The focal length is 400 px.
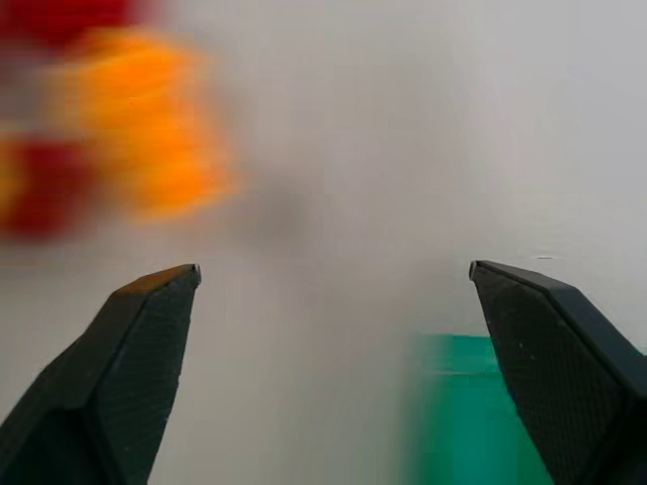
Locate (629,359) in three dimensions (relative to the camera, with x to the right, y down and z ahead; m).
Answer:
(0.048, 0.018, 0.061)

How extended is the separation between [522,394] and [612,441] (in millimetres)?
20

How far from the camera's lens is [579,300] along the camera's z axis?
0.072 metres

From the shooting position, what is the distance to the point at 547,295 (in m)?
0.073

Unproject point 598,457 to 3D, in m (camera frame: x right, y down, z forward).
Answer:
(0.043, 0.033, 0.061)

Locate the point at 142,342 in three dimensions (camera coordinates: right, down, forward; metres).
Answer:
(-0.031, 0.017, 0.069)

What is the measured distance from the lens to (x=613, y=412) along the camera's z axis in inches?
2.30

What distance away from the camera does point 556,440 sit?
0.227 ft

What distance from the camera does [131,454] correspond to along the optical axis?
0.065 m

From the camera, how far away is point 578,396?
0.212 feet

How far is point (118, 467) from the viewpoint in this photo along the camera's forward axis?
0.201 ft

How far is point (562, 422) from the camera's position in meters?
0.068

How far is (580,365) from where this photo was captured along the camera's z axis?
6.3 cm
